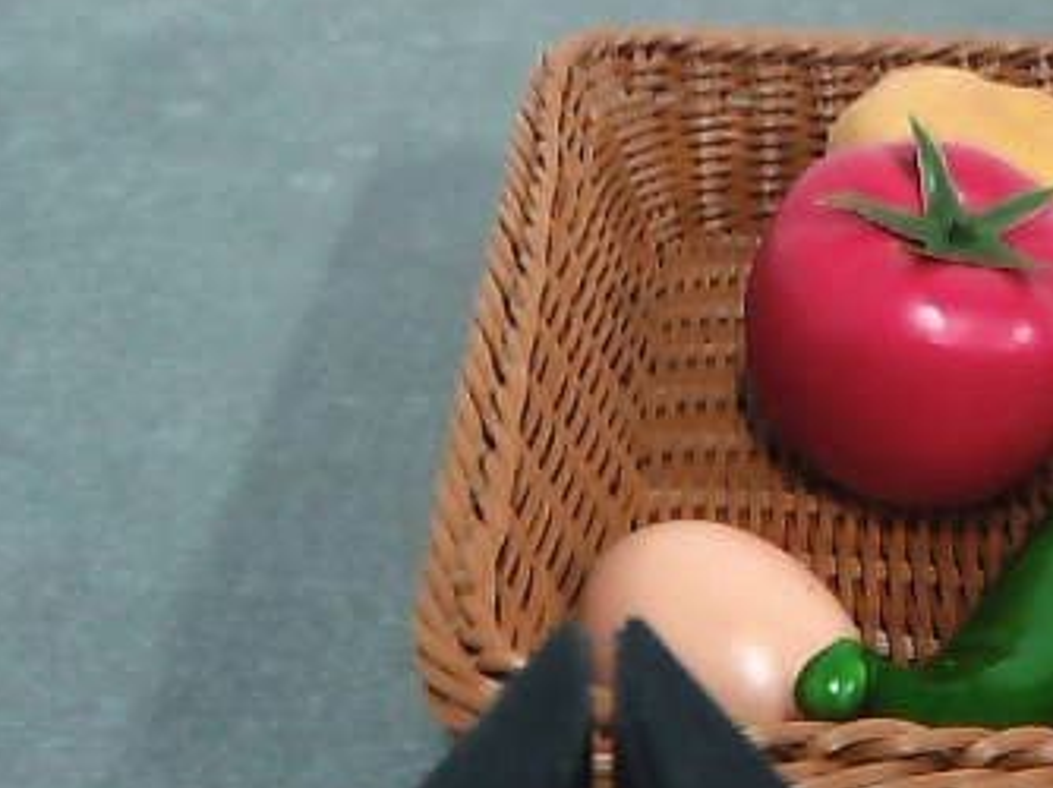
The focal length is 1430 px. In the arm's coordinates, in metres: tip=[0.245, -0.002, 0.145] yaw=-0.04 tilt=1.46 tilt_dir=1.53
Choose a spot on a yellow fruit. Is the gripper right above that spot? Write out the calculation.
Yellow fruit: at (1038, 130)
Where the gripper would land: below the picture
Gap right in the picture: about 0.115 m
Gap up in the picture: about 0.262 m
Picture right, in the arm's axes = (cos(yaw), sin(yaw)) = (cos(-0.04), sin(-0.04)) = (0.999, -0.040)
Picture up, in the arm's axes = (-sin(yaw), cos(yaw)) = (0.040, 0.999)
Move = gap right * picture right + gap up * picture up = 0.115 * (0.999, -0.040) + 0.262 * (0.040, 0.999) = (0.125, 0.257) m
Goal = tip + move = (0.245, -0.002) + (0.125, 0.257) = (0.370, 0.255) m
Length of the move = sqrt(0.125^2 + 0.257^2) = 0.286 m
Lined up (within 0.02 m)? 0.286 >= 0.02, so no
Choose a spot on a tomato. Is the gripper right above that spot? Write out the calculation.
Tomato: at (928, 351)
Where the gripper would land: below the picture
Gap right in the picture: about 0.066 m
Gap up in the picture: about 0.159 m
Picture right, in the arm's axes = (cos(yaw), sin(yaw)) = (cos(-0.04), sin(-0.04)) = (0.999, -0.040)
Picture up, in the arm's axes = (-sin(yaw), cos(yaw)) = (0.040, 0.999)
Move = gap right * picture right + gap up * picture up = 0.066 * (0.999, -0.040) + 0.159 * (0.040, 0.999) = (0.072, 0.156) m
Goal = tip + move = (0.245, -0.002) + (0.072, 0.156) = (0.317, 0.154) m
Length of the move = sqrt(0.072^2 + 0.156^2) = 0.172 m
Lined up (within 0.02 m)? 0.172 >= 0.02, so no
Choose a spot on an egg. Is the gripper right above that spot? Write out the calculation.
Egg: at (739, 609)
Where the gripper would land: below the picture
Gap right in the picture: about 0.024 m
Gap up in the picture: about 0.101 m
Picture right, in the arm's axes = (cos(yaw), sin(yaw)) = (cos(-0.04), sin(-0.04)) = (0.999, -0.040)
Picture up, in the arm's axes = (-sin(yaw), cos(yaw)) = (0.040, 0.999)
Move = gap right * picture right + gap up * picture up = 0.024 * (0.999, -0.040) + 0.101 * (0.040, 0.999) = (0.028, 0.100) m
Goal = tip + move = (0.245, -0.002) + (0.028, 0.100) = (0.273, 0.098) m
Length of the move = sqrt(0.028^2 + 0.100^2) = 0.104 m
Lined up (within 0.02 m)? 0.104 >= 0.02, so no
